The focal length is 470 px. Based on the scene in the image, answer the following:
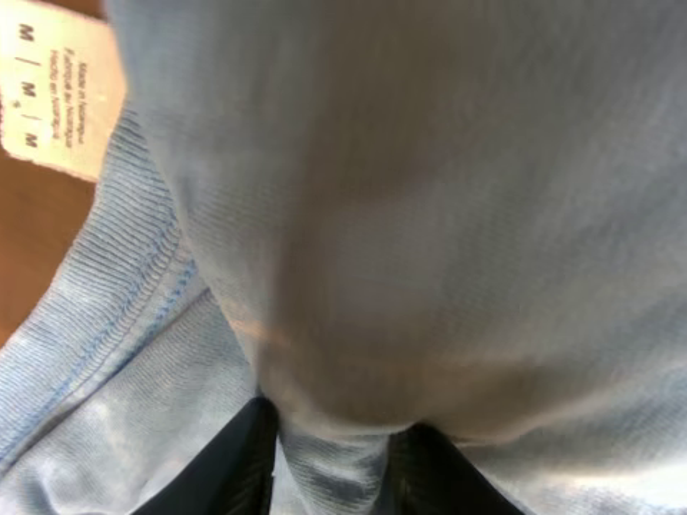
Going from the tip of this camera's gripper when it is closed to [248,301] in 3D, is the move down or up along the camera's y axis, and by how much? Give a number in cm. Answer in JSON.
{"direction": "up", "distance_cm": 2.6}

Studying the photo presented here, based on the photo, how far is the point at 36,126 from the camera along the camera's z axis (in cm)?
7.8

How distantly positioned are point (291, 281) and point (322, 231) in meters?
0.012

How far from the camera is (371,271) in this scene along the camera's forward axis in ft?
0.265

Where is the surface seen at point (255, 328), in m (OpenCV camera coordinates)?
(-0.017, 0.014, 0.090)

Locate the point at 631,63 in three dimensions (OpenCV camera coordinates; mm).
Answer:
(38, -26, 62)

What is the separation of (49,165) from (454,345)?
7.9 cm

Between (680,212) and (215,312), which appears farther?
(215,312)

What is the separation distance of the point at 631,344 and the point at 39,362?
0.121 metres

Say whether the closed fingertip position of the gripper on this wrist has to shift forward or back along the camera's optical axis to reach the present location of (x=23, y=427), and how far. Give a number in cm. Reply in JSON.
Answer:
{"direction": "forward", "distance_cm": 2.0}

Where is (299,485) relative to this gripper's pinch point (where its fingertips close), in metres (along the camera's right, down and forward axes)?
(-0.007, 0.015, 0.005)

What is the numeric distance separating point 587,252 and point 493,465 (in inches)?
1.96

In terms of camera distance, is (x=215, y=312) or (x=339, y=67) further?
(x=215, y=312)

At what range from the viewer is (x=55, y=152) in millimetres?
80

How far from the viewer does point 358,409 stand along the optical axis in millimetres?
89

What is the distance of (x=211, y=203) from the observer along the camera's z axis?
80mm

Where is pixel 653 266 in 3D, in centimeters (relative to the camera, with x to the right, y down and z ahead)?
(4.9, 0.1, 7.3)

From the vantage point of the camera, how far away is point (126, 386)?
0.336 feet

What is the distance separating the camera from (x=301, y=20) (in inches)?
2.57

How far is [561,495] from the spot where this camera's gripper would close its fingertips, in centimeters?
5.1

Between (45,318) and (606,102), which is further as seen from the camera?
(45,318)

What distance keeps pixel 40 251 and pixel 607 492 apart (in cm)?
12.5

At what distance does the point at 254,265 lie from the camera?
0.274 feet

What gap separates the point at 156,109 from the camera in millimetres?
74

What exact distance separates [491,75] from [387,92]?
0.048ft
